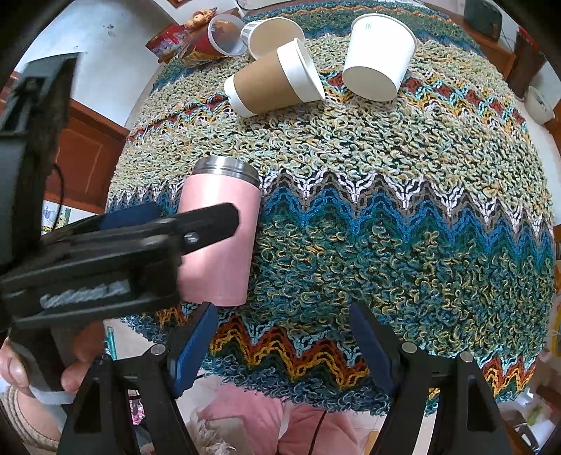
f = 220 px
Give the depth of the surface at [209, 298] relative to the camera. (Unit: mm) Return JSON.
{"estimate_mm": 135}
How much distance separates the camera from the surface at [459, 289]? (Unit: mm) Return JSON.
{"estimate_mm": 125}
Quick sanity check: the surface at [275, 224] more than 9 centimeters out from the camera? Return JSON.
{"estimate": true}
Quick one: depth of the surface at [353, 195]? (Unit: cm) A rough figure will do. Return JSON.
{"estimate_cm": 17}
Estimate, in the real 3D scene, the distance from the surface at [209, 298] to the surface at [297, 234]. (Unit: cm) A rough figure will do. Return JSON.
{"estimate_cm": 9}
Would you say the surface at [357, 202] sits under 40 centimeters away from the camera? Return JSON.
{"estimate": true}
